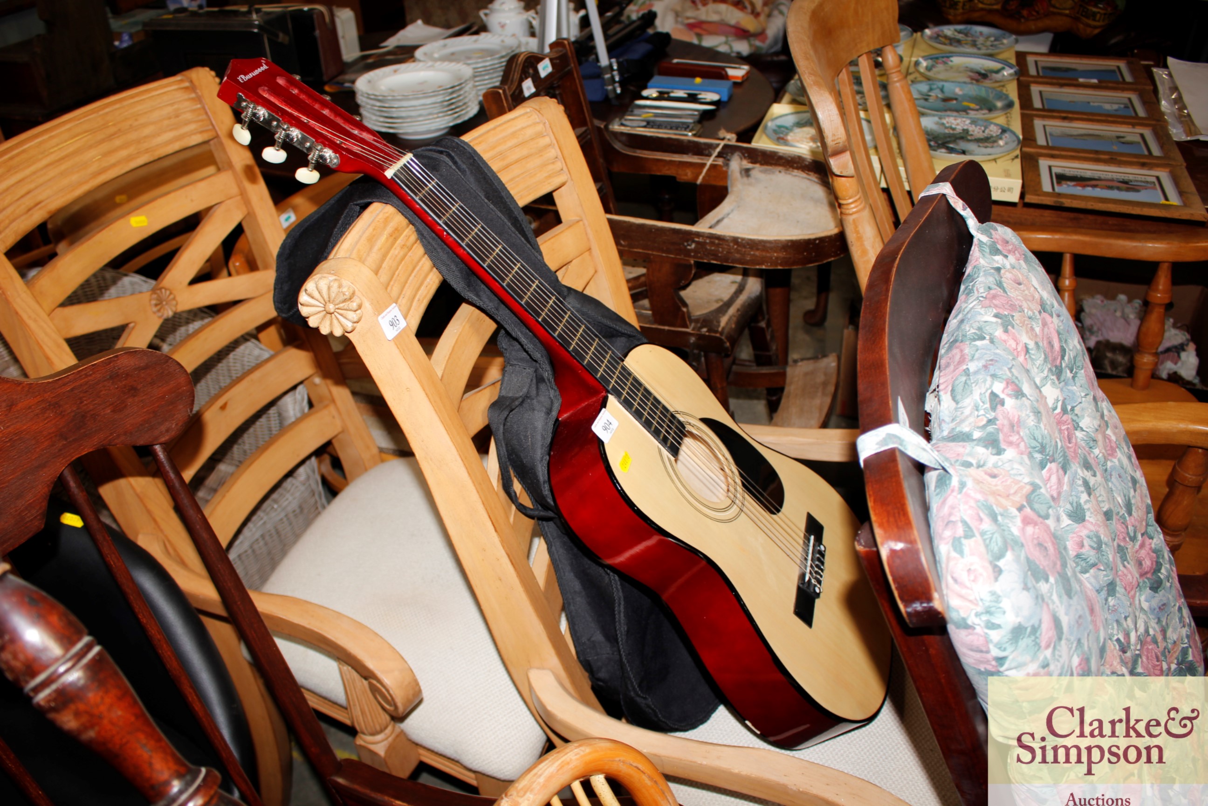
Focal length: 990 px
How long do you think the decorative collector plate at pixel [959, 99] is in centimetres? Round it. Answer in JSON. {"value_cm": 19}
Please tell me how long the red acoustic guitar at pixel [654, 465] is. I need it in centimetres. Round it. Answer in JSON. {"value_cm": 88}
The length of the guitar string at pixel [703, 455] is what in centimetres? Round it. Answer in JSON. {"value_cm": 72}
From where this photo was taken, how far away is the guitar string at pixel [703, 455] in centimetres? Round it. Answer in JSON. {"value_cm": 106}
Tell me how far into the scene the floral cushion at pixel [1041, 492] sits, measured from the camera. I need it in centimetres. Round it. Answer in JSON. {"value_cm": 71}
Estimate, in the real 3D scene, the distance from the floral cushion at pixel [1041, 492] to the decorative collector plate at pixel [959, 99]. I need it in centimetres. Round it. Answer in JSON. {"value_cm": 128}
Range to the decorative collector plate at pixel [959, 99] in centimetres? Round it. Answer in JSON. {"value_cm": 178}
